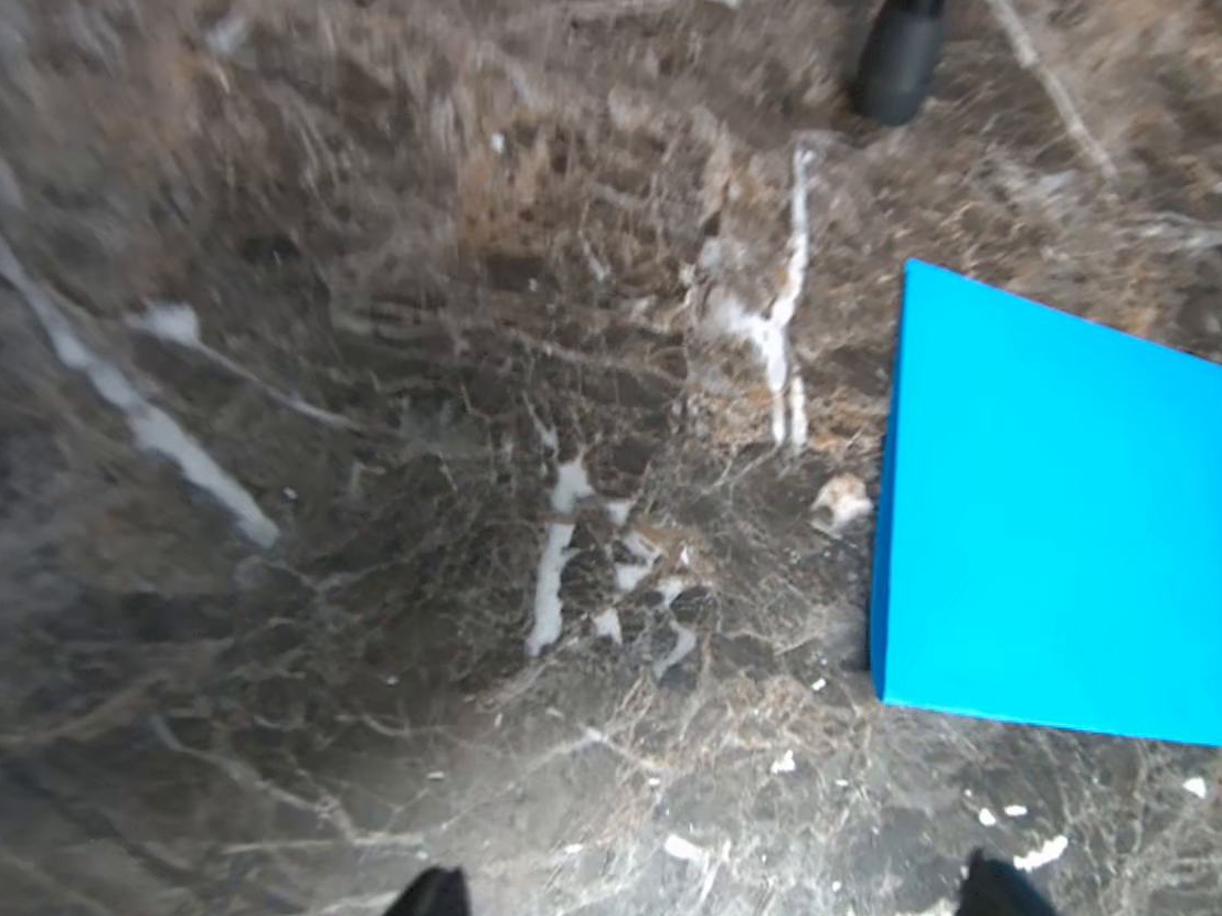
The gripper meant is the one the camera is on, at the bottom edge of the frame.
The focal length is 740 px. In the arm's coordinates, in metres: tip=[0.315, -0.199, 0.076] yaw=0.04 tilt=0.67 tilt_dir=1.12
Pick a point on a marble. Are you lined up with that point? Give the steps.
Marble: pixel (358, 151)
Where the gripper would land if it went straight down: (591, 766)
Offset right in the image: about -0.050 m
Offset up in the image: about 0.118 m
Image right, in the arm's axes = (cos(yaw), sin(yaw)) = (cos(0.04), sin(0.04)) = (0.999, 0.040)
Image up, in the arm's axes = (-sin(yaw), cos(yaw)) = (-0.040, 0.999)
Move = offset right * image right + offset up * image up = -0.050 * (0.999, 0.040) + 0.118 * (-0.040, 0.999) = (-0.055, 0.116) m
Goal = tip + move = (0.315, -0.199) + (-0.055, 0.116) = (0.260, -0.083) m
Length of the move = sqrt((-0.055)^2 + 0.116^2) = 0.128 m
Lined up (within 0.02 m)? 0.128 >= 0.02, so no
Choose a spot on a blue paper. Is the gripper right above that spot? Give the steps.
Blue paper: pixel (1167, 552)
Where the gripper would land if it went straight down: (591, 766)
Offset right in the image: about 0.170 m
Offset up in the image: about 0.043 m
Image right, in the arm's axes = (cos(yaw), sin(yaw)) = (cos(0.04), sin(0.04)) = (0.999, 0.040)
Image up, in the arm's axes = (-sin(yaw), cos(yaw)) = (-0.040, 0.999)
Move = offset right * image right + offset up * image up = 0.170 * (0.999, 0.040) + 0.043 * (-0.040, 0.999) = (0.168, 0.050) m
Goal = tip + move = (0.315, -0.199) + (0.168, 0.050) = (0.483, -0.149) m
Length of the move = sqrt(0.168^2 + 0.050^2) = 0.175 m
Lined up (within 0.02 m)? 0.175 >= 0.02, so no
